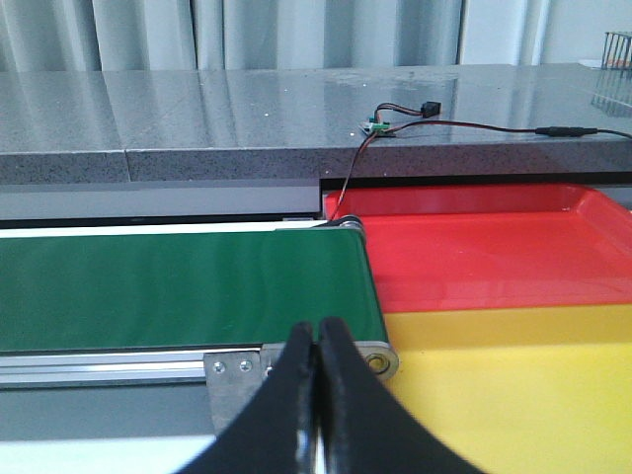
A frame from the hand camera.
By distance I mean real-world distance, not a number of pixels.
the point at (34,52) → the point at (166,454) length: 104cm
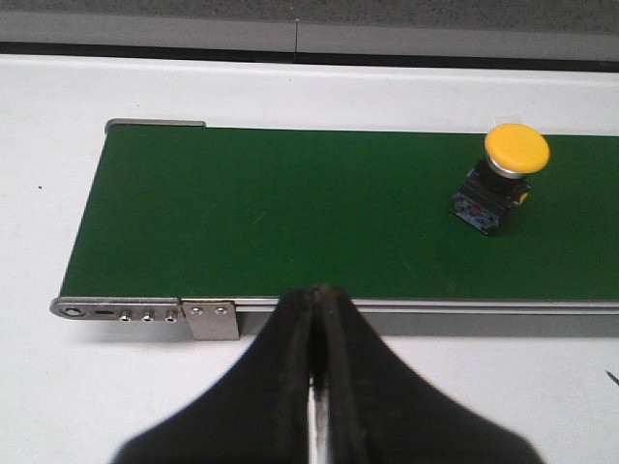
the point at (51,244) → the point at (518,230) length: 37cm
